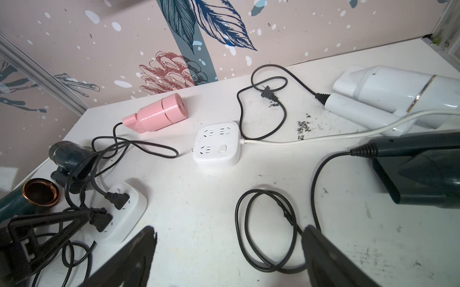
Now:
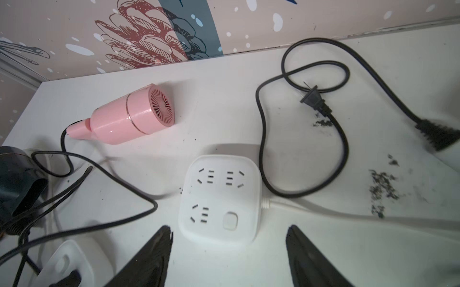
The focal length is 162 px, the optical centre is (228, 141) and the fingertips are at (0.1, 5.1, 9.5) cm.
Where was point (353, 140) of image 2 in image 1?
[289, 110]
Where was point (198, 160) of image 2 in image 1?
[204, 127]
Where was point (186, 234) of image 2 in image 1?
[197, 160]
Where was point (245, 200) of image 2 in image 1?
[231, 138]
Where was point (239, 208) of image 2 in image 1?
[227, 142]
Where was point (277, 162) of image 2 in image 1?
[249, 126]
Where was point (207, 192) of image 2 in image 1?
[209, 139]
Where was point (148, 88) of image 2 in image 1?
[174, 94]
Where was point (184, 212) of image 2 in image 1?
[196, 151]
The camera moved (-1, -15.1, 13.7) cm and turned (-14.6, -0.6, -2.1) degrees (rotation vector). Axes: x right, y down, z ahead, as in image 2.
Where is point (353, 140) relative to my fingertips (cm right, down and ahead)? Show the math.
Match in image 1: (289, 110)
Lens distortion: small
With the camera's turn undone = (289, 110) rotated by (14.6, 0.6, 2.1) degrees = (298, 66)
Parallax in y = 66 - 140 = -74 px
Pixels from centre = 66 - 141 = -75 px
Depth = (focal length · move down - pixels from centre · move ahead) / parallax = (162 · (-15.1) - (-75) · 13.7) / (-74) = (-2446.2 - (-1027.5)) / (-74) = -1418.7 / (-74) = 19.2 cm
Right of the camera = (x - centre x) · depth / focal length = (353 - 228) · 19.2 / 162 = 14.8 cm
Down from the camera = (y - centre y) · depth / focal length = (140 - 141) · 19.2 / 162 = -0.1 cm
From the fingertips = (right, down, depth) - fingertips = (14.8, -0.1, 19.2) - (0.1, 5.1, 9.5) = (14.7, -5.2, 9.7) cm
Between the fingers? no
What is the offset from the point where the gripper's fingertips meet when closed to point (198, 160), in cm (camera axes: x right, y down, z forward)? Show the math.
Match in image 1: (204, 127)
Lens distortion: small
With the camera's turn undone = (204, 127) rotated by (14.6, 0.6, 2.1) degrees = (206, 83)
Parallax in y = 83 - 160 = -77 px
Pixels from centre = 83 - 141 = -58 px
Depth = (focal length · move down - pixels from centre · move ahead) / parallax = (162 · (-15.1) - (-58) · 13.7) / (-77) = (-2446.2 - (-794.6)) / (-77) = -1651.6 / (-77) = 21.4 cm
Right of the camera ≈ -4.0 cm
Down from the camera ≈ 2.3 cm
From the fingertips = (right, down, depth) - fingertips = (-4.0, 2.3, 21.4) - (0.1, 5.1, 9.5) = (-4.1, -2.8, 11.9) cm
Between the fingers? no
